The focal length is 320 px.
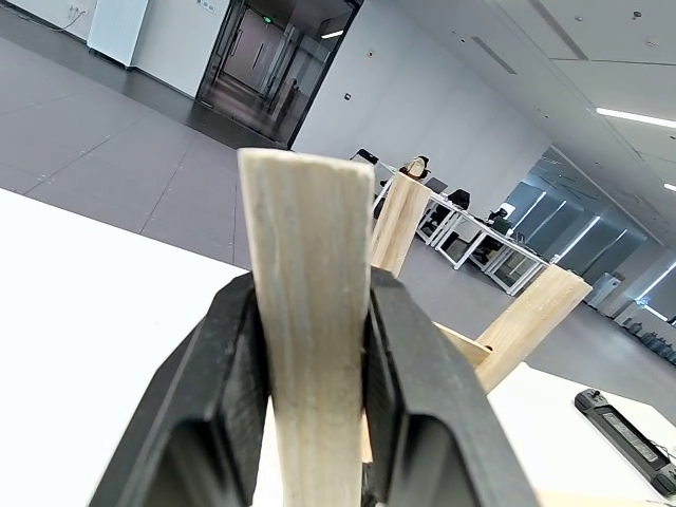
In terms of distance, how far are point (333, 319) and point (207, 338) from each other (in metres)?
0.025

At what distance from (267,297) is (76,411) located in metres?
0.232

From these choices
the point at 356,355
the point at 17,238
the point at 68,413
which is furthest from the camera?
the point at 17,238

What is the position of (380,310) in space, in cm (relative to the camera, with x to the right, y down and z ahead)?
(1.0, 1.0, 6.7)

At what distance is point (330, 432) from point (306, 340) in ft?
0.093

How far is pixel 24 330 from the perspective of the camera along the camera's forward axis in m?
0.236

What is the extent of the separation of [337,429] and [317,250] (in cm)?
4.8

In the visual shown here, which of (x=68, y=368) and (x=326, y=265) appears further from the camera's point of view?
(x=68, y=368)

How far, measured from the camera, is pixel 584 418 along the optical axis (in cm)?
64.7

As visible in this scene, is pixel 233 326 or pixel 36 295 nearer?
pixel 233 326

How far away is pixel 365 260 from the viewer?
0.215ft

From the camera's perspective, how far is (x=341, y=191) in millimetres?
62

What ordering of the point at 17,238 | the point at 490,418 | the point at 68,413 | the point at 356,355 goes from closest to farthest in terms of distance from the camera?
1. the point at 490,418
2. the point at 356,355
3. the point at 68,413
4. the point at 17,238

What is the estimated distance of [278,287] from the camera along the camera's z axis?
0.220 ft

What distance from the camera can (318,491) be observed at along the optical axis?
0.090 m

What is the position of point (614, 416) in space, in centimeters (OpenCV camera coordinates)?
(57.0, 30.8, 64.4)

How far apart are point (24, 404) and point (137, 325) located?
0.100m

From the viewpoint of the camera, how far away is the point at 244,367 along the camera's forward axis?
0.063 metres

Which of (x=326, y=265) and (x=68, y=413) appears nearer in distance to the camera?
(x=326, y=265)

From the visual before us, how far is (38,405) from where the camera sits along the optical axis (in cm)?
20.3

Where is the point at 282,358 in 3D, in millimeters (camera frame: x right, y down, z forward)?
(-12, 21, 73)

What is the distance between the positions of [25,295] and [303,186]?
1.044 ft

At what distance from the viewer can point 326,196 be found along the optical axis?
0.202 feet
